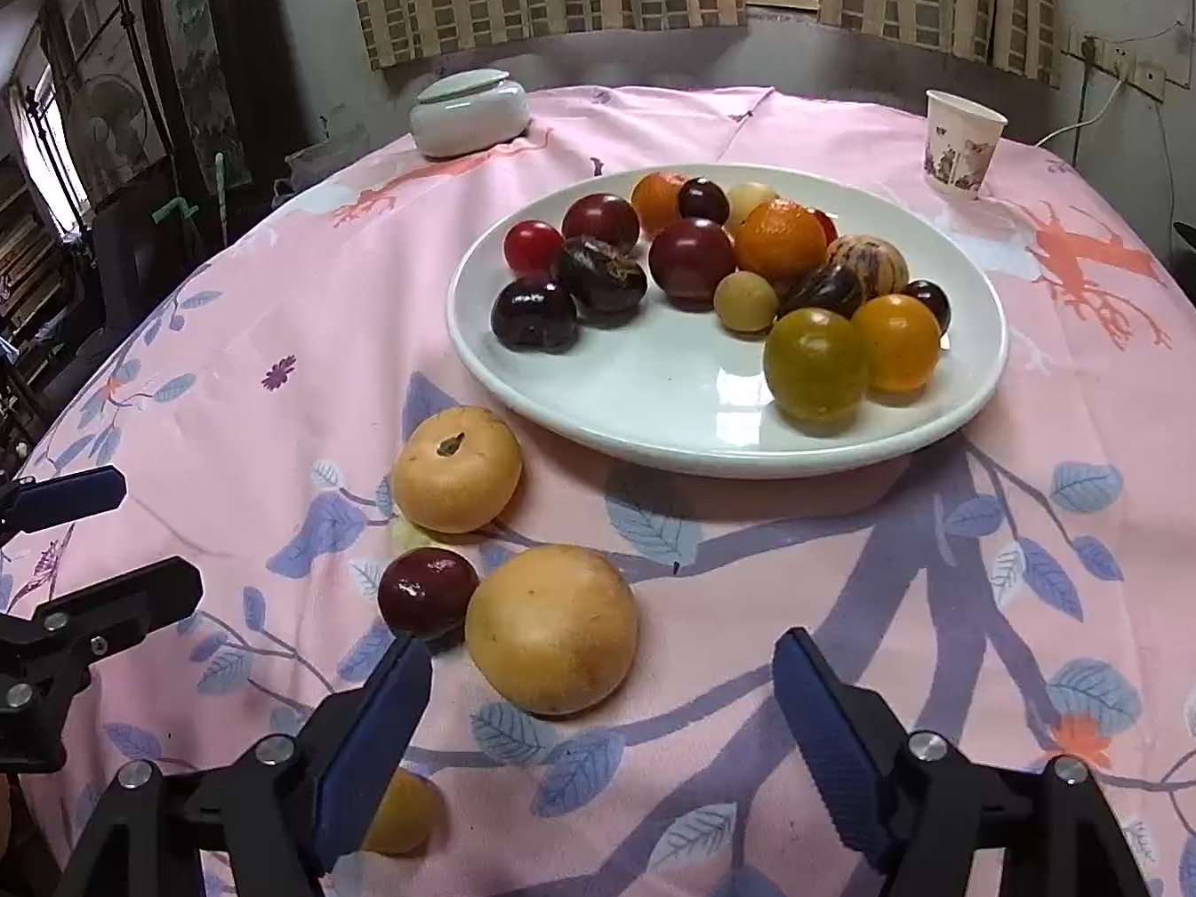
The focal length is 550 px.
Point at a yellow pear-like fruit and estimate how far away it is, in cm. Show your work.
Pixel: (457, 469)
Edges: (428, 531), (489, 409)
Span in the image = √((489 - 428)² + (531 - 409)²) = 136 px
Real span ≈ 4.6 cm
Distance from the camera = focal length × real span / span in the image = 550 × 4.6 / 136 = 18.6 cm
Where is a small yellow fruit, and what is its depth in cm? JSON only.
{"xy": [403, 812], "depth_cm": 11.3}
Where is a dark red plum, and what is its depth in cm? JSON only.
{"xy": [427, 593], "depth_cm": 14.5}
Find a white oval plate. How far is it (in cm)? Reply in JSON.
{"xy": [700, 412], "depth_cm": 19.9}
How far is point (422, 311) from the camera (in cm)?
27.7
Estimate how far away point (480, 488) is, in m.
0.170
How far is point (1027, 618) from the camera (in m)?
0.132
